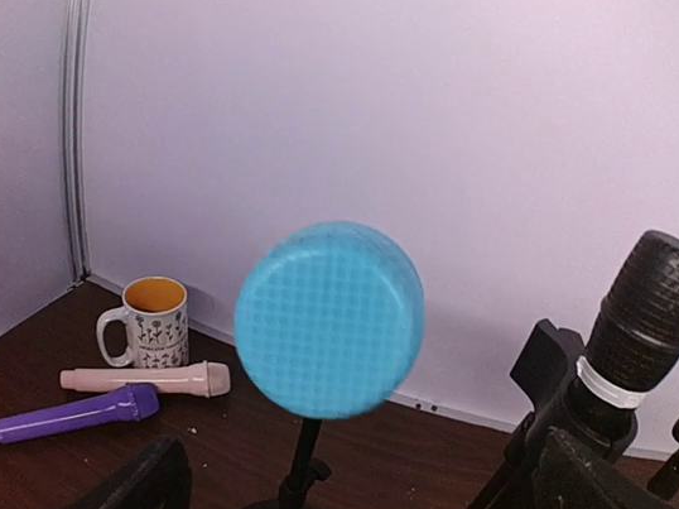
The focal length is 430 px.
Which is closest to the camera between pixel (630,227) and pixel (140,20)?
pixel (630,227)
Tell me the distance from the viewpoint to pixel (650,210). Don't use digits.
forty-two centimetres
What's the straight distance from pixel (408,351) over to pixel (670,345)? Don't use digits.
thirteen centimetres
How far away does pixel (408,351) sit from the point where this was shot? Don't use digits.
eight centimetres
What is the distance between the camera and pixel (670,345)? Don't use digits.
thirteen centimetres
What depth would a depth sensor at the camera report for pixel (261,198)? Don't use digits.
fifty-seven centimetres
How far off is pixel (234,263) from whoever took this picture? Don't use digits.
sixty-three centimetres
